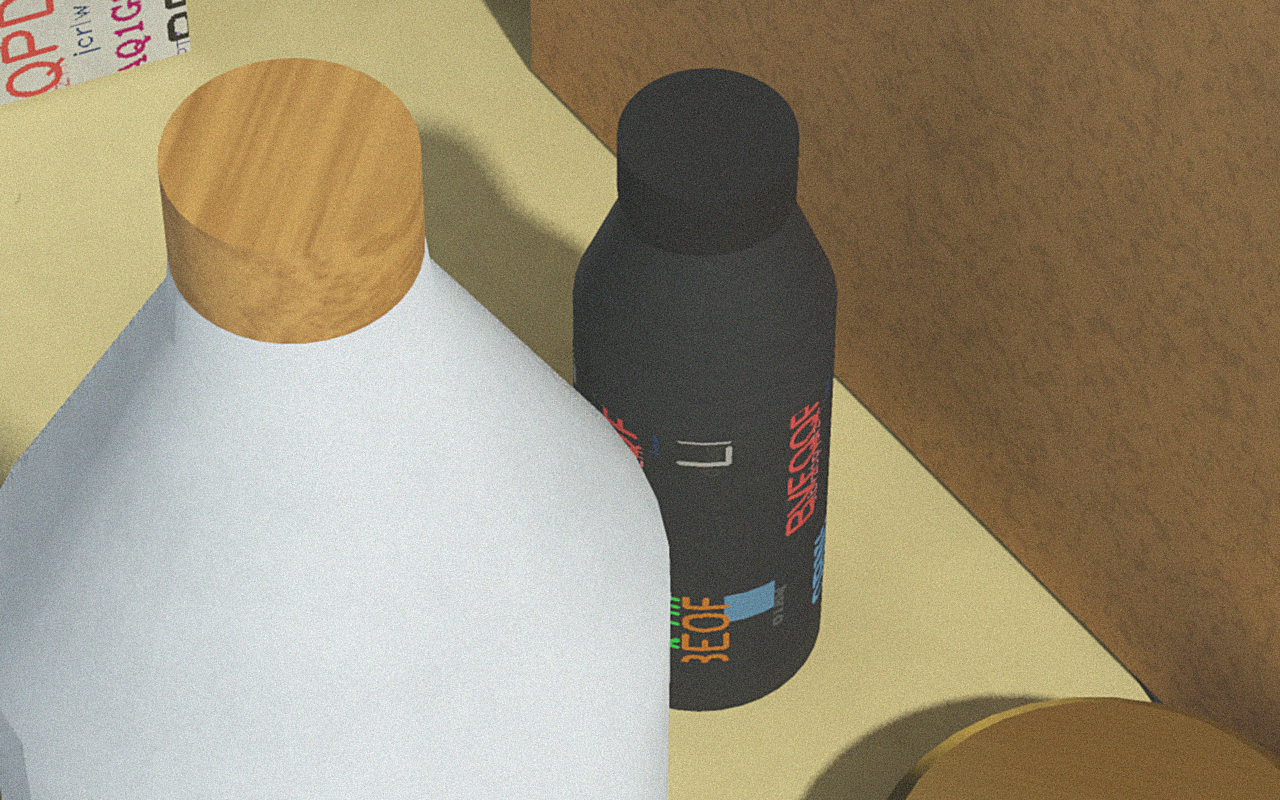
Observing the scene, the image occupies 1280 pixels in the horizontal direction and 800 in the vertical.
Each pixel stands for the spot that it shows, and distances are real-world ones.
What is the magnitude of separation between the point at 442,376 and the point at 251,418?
0.02m

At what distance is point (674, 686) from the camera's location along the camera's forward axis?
2.925 feet

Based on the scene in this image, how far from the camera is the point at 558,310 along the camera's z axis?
0.96 meters

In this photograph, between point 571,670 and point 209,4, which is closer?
point 571,670

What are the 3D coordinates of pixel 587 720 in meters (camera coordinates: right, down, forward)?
(-0.006, 0.039, 0.604)

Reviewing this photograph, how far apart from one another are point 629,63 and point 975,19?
13.6 cm

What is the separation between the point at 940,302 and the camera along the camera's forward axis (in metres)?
0.89

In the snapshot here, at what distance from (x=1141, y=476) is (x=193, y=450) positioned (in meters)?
0.32

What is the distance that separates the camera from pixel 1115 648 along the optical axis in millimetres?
901

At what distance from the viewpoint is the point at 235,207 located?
0.56 m

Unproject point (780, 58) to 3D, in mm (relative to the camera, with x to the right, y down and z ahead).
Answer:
(26, -62, 902)

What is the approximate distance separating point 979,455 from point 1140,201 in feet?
0.34

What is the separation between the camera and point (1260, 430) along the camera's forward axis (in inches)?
32.25

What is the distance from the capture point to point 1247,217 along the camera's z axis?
2.593 ft

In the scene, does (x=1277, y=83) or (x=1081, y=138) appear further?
(x=1081, y=138)

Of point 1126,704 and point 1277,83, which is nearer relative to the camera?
point 1277,83

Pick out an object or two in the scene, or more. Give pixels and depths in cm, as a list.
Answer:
- bottle (718, 372): 82.6 cm

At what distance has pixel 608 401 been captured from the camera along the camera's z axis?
840 millimetres
